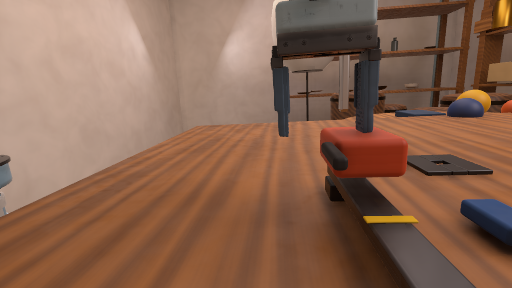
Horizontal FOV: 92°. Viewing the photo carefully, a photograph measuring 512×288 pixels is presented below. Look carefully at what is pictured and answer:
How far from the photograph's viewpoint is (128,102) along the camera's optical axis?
3.514m

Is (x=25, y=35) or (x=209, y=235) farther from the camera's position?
(x=25, y=35)

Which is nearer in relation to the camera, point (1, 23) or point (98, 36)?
point (1, 23)

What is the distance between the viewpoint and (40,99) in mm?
2206

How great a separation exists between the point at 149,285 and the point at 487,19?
4.581 m

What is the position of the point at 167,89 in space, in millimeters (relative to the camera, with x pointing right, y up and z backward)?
(-1710, 1053, -4789)

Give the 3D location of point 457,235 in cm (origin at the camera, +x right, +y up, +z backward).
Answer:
(20.0, -9.1, -24.6)

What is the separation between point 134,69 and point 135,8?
0.958 m

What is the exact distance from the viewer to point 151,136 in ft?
13.519

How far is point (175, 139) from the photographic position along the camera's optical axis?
2.810 ft

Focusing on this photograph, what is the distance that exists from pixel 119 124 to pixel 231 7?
3209mm

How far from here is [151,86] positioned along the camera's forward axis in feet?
13.708

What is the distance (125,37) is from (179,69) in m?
1.761

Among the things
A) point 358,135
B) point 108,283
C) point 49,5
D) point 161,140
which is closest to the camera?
point 108,283

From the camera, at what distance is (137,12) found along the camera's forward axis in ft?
12.557

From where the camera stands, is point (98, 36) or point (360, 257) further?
point (98, 36)

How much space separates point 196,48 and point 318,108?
2821mm

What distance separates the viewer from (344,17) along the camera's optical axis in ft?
0.764

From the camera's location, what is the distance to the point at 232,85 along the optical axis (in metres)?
5.226

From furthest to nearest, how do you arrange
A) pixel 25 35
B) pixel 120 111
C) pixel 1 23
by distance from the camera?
pixel 120 111 → pixel 25 35 → pixel 1 23

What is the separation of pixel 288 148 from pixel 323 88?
4.780m

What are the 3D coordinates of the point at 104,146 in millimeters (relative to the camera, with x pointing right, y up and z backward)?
(-1832, -30, -2997)

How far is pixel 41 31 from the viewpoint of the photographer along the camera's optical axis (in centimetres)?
223.7
